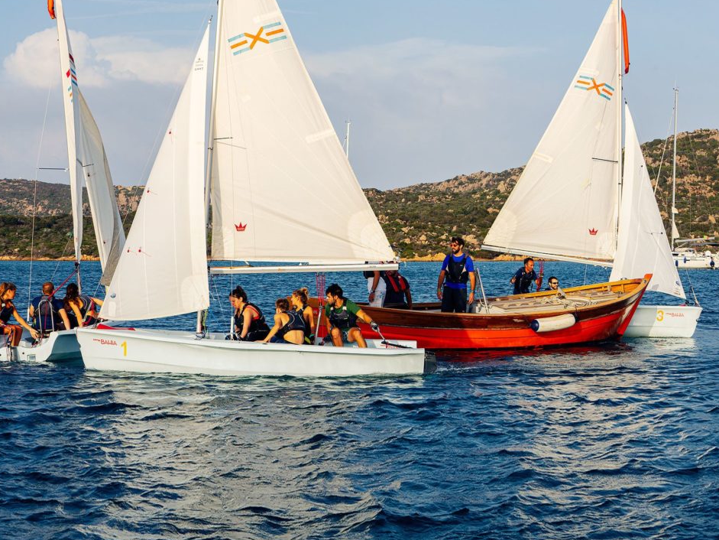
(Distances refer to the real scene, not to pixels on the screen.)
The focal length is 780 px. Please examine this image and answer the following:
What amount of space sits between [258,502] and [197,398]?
212 inches

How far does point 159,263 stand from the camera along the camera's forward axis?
51.6ft

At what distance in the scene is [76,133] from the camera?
19.7 metres

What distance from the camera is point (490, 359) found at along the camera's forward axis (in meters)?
19.2

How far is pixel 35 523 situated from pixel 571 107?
60.9 feet

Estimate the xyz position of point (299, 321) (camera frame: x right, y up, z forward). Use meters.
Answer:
(-1.23, -1.05, 15.89)

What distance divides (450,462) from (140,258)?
799cm

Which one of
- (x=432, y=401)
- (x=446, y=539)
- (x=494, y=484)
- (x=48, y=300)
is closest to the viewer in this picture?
(x=446, y=539)

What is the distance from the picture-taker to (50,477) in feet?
33.6

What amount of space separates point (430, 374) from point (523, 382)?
1.98m

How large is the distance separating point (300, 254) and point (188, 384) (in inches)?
143

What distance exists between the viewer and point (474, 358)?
19.3m

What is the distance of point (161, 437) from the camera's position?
39.6ft

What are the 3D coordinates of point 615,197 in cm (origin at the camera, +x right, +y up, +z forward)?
(743, 209, 2263)

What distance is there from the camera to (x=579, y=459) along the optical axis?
1102 centimetres

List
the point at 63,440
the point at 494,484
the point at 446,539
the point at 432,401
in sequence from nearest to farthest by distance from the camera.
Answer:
the point at 446,539 < the point at 494,484 < the point at 63,440 < the point at 432,401

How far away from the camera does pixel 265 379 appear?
51.5ft

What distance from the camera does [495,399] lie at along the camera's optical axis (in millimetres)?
14801

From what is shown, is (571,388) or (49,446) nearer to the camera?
(49,446)

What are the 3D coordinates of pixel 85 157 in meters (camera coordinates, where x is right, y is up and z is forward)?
(-7.16, 2.95, 20.45)

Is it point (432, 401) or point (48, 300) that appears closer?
point (432, 401)

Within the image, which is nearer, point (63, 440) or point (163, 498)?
point (163, 498)

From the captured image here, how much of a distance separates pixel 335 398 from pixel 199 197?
16.2 ft
